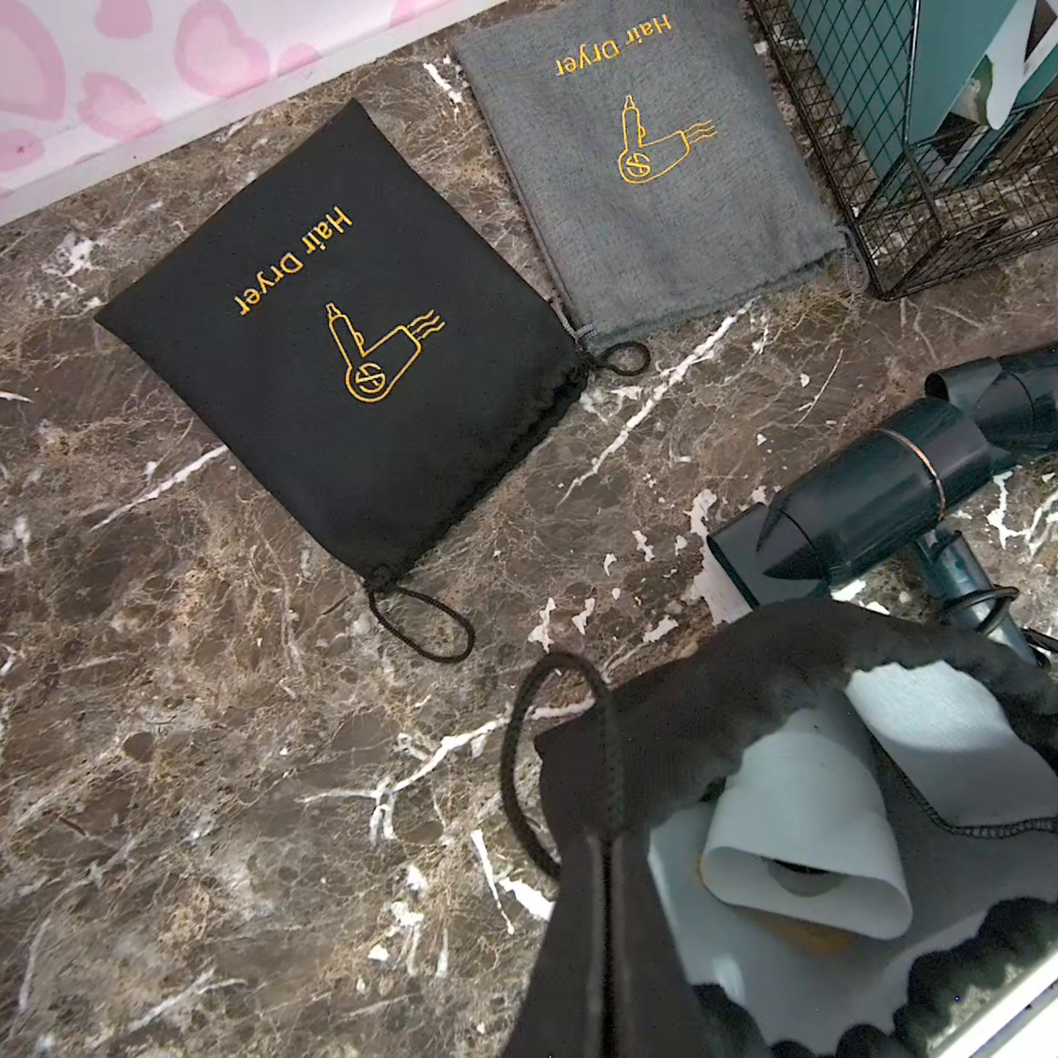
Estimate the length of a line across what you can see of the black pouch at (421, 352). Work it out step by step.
Physical size: about 19.9 cm
Opposite edges: (272, 493), (511, 268)
Size in the image = sqrt((511 - 272)^2 + (493 - 268)^2) = 328 px
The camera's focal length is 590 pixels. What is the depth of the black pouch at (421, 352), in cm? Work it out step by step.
Distance from the camera = focal length * physical size / size in the image = 590 * 19.9 / 328 = 35.8 cm
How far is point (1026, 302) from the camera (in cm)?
43.2
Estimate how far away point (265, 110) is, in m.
0.414
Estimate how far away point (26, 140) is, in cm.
38.7
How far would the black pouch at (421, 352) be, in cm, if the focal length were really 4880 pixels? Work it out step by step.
Distance from the camera = focal length * physical size / size in the image = 4880 * 19.9 / 328 = 296.1 cm
